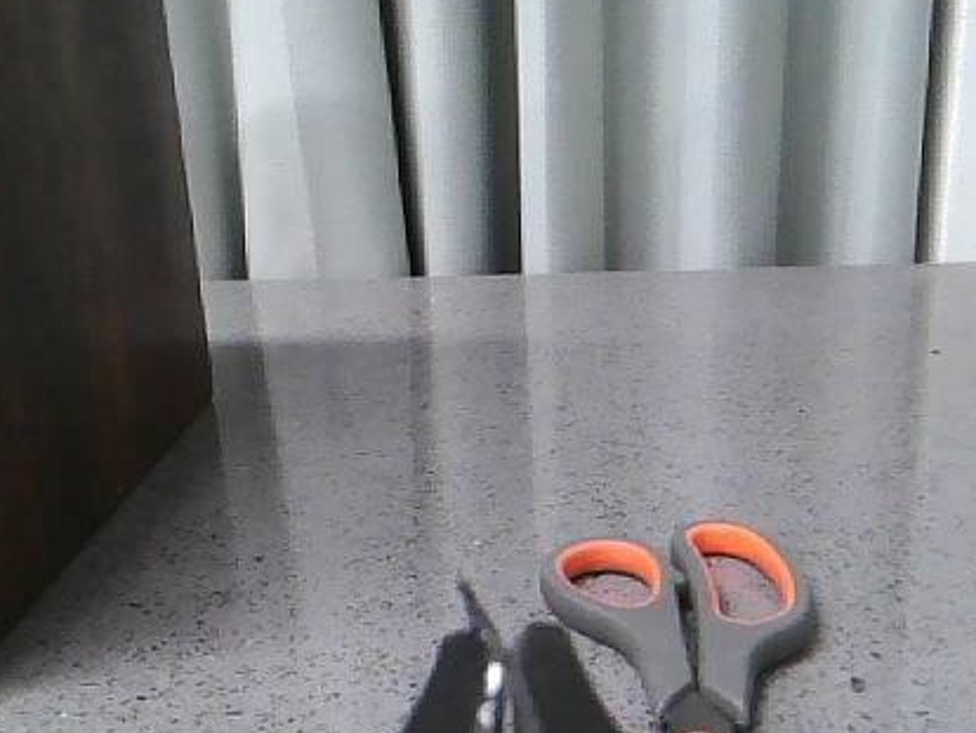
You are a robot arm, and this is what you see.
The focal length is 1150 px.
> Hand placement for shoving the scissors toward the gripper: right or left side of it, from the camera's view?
right
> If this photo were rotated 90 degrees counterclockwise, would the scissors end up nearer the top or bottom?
top
